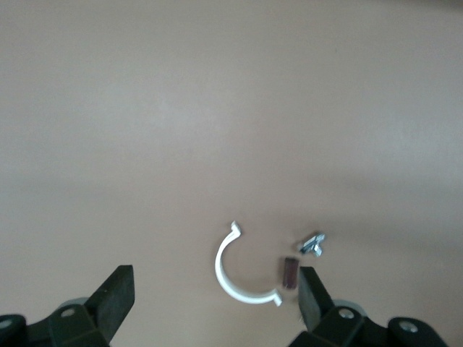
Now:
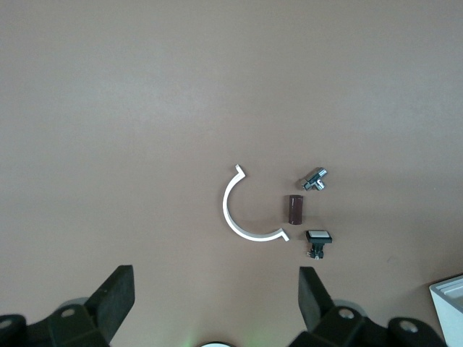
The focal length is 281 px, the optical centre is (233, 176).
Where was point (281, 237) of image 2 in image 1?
[274, 301]
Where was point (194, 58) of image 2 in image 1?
[197, 114]
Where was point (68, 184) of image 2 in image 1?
[65, 227]
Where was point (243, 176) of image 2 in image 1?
[239, 234]
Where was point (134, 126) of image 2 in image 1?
[134, 176]
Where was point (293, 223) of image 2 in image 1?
[287, 286]
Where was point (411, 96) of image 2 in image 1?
[419, 166]
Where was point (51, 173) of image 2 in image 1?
[50, 215]
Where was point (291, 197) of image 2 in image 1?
[287, 260]
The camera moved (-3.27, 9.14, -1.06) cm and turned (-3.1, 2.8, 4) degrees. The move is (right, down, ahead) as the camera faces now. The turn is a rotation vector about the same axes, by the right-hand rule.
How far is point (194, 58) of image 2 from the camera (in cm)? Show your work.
Match in image 1: (197, 114)
Lens distortion: small
Without the rotation = (197, 114) rotated by (3.1, -2.8, -4) degrees = (177, 101)
Shift in y = 101 − 58 = 43 px
Pixels from centre = 101 − 176 = -75 px
Depth = (focal length × move down − pixels from centre × move ahead) / shift = (281 × 9.14 − (-75) × (-1.06)) / 43 = (2568.34 − 79.5) / 43 = 2488.84 / 43 = 57.9 cm
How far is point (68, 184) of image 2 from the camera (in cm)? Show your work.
Match in image 1: (65, 227)
Lens distortion: small
Without the rotation = (65, 227) rotated by (3.1, -2.8, -4) degrees = (51, 225)
Shift in y = 225 − 184 = 41 px
Pixels from centre = 225 − 176 = 49 px
Depth = (focal length × move down − pixels from centre × move ahead) / shift = (281 × 9.14 − 49 × (-1.06)) / 41 = (2568.34 − (-51.94)) / 41 = 2620.28 / 41 = 63.9 cm
